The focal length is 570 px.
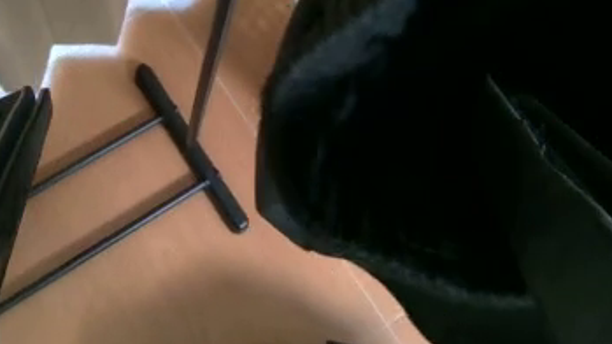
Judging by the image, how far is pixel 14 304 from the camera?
958 millimetres

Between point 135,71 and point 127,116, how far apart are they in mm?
95

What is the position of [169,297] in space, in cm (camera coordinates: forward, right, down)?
(105.4, -25.6, 23.3)

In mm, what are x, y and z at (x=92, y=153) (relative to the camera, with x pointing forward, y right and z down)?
(1016, -398, -33)

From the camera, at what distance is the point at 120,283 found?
103.7 centimetres

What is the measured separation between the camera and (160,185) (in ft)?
3.54

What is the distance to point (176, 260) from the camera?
107.6cm

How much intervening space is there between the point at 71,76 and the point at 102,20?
138 mm

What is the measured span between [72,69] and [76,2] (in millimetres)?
191

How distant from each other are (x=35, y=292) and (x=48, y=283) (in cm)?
3.8

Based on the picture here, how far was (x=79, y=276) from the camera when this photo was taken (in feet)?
3.34

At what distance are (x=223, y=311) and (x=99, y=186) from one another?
0.33 meters

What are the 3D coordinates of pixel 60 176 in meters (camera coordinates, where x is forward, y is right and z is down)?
(0.997, -0.450, 0.010)

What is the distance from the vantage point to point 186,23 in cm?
115.5

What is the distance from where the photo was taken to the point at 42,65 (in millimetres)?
958

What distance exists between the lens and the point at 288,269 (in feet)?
3.70

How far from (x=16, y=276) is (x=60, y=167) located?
0.21 metres

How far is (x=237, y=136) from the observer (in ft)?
3.75
